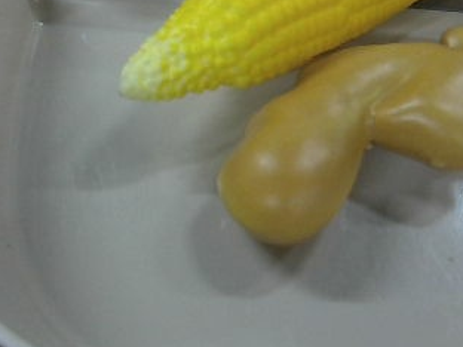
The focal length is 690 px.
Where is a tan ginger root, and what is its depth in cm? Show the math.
Position in the image: (429, 101)
Opposite edges: (379, 45), (430, 163)
Size in the image = √((430 - 379)² + (163 - 45)²) = 129 px
Physical size ≈ 4.0 cm
Distance = focal length × physical size / size in the image = 690 × 4.0 / 129 = 21.4 cm
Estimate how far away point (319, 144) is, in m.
0.194
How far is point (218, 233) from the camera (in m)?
0.213
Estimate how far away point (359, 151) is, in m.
0.201
